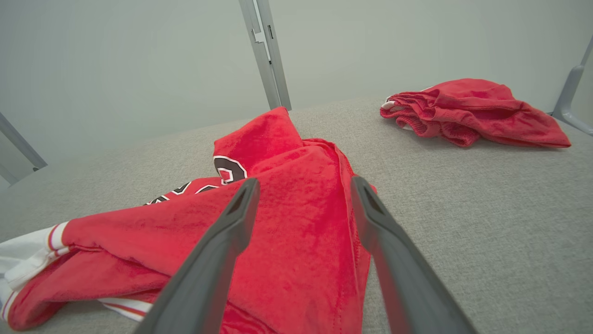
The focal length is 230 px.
Give the 3D distance separating the surface at 416,298 and the surface at 283,86. In cm, please.
~74.8 cm
Looking at this photo, would you say the surface at 416,298 is nearer to the camera than the surface at 310,255?
Yes
Please report how much more distance separates the camera from the surface at 283,86 than from the surface at 524,279. In cm, please.
~59.4 cm
What's the length of the vector from the surface at 523,165 to the surface at 310,255 in cm?
~23.9 cm
Please give distance of the surface at 235,317 from the surface at 524,279. In cm, please.
~20.3 cm
